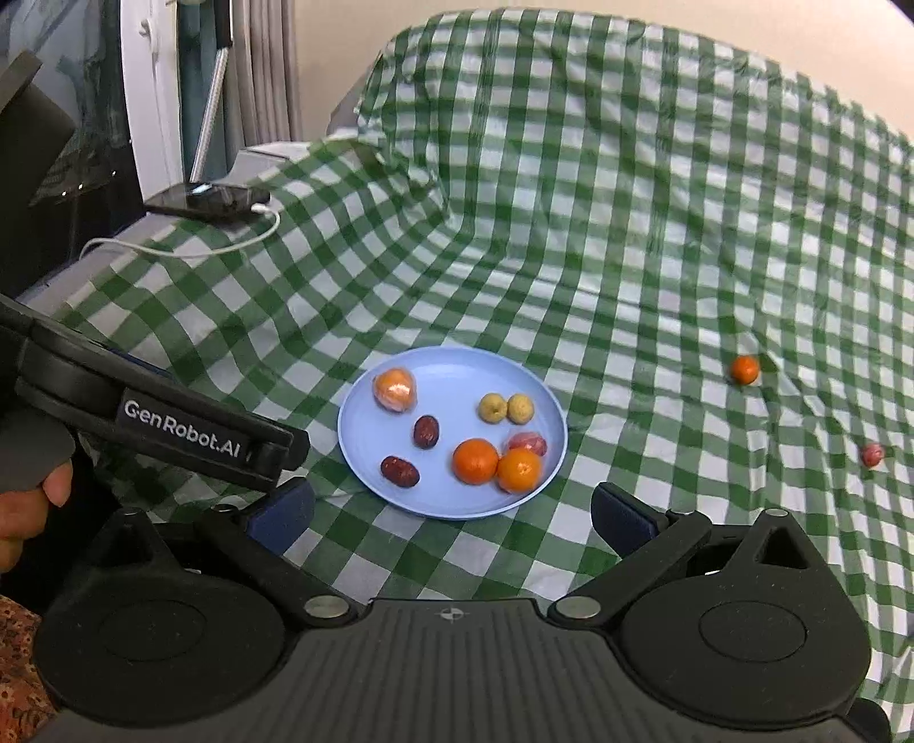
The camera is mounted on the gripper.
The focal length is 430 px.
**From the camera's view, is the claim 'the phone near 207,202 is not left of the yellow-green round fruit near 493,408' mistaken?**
yes

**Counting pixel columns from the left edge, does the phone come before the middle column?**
yes

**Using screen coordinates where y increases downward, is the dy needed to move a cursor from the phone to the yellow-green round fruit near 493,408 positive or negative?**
positive

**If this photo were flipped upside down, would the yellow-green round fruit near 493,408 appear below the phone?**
no

